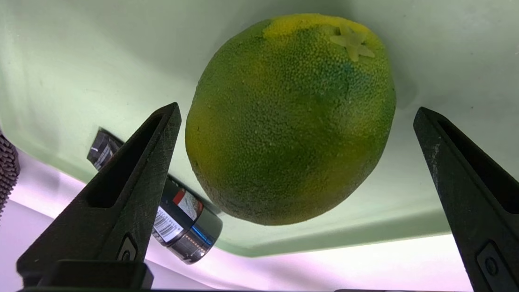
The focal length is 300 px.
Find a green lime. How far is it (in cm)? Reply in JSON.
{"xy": [292, 119], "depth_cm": 7.0}
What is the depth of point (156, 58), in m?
0.148
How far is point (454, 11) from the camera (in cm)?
9.2
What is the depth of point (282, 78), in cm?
7.0
